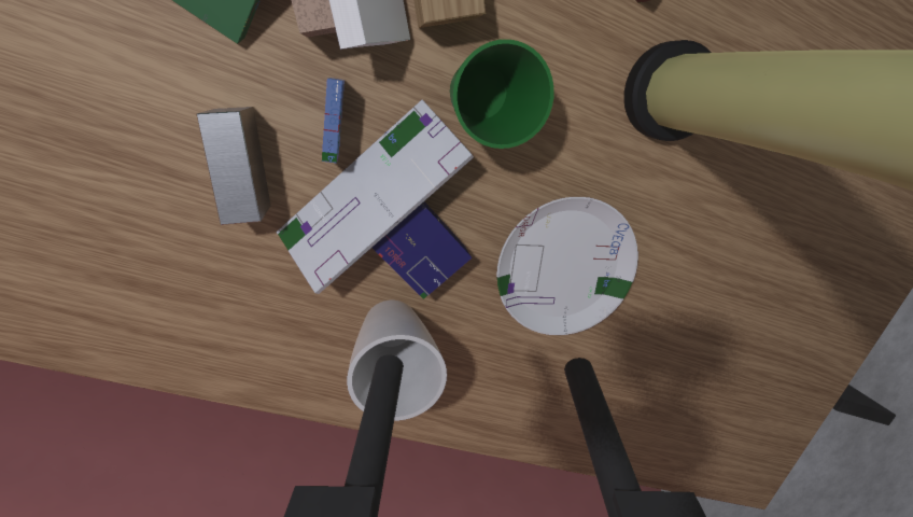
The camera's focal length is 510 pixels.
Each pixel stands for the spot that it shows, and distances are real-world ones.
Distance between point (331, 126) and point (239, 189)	3.4 inches
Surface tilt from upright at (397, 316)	9 degrees
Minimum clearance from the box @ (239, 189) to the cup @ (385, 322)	5.0 inches
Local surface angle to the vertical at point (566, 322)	55 degrees
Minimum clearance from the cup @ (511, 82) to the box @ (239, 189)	6.3 inches
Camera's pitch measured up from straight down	22 degrees
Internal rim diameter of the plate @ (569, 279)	5.8 inches
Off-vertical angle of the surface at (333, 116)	89 degrees
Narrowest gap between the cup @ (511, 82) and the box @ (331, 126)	3.4 inches
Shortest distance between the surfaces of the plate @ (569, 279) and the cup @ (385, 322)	3.3 inches
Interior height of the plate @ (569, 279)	0.4 inches
